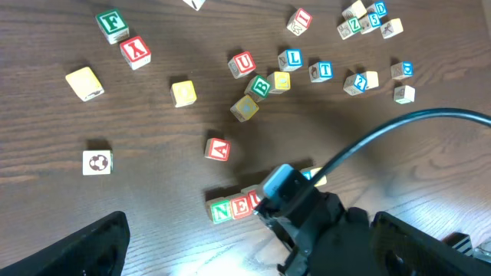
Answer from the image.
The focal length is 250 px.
**Does the TCP fall short of the blue-faced cube at (290, 60) after 80 centimeters along its heading? (yes/no)**
No

**Along the approach axis only, how far from the fingertips to the yellow cube at (182, 93)? I need it in cm.**
28.3

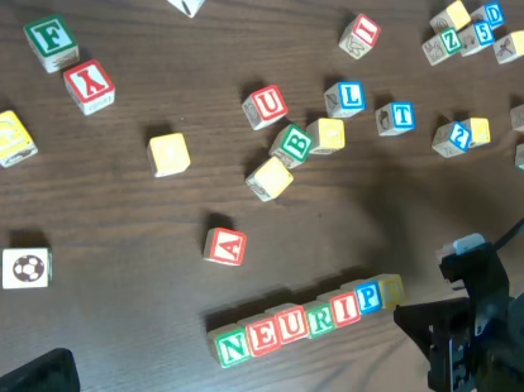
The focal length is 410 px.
**Does the TCP fall short of the blue-faced cube at (344, 100) after 80 centimeters along its heading? (yes/no)**
No

**Along the approach axis only, how far from the fingertips to the yellow cube at (167, 153)? I need it in cm.**
28.6

